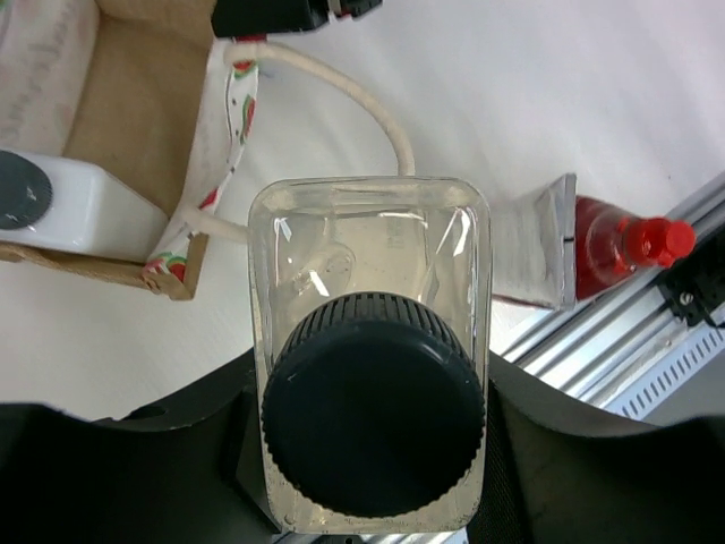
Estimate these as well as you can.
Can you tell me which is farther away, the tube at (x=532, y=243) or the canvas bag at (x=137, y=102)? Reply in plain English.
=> In terms of distance to the camera, between the tube at (x=532, y=243) and the canvas bag at (x=137, y=102) the larger belongs to the canvas bag.
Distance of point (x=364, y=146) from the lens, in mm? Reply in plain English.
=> Along the camera's viewing axis, point (x=364, y=146) is 417 millimeters out.
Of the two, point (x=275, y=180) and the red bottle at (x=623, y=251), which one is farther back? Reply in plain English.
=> As for point (x=275, y=180) and the red bottle at (x=623, y=251), the farther away is point (x=275, y=180).
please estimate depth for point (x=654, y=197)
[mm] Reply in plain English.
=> From where the picture was taken, point (x=654, y=197) is about 493 millimeters away.
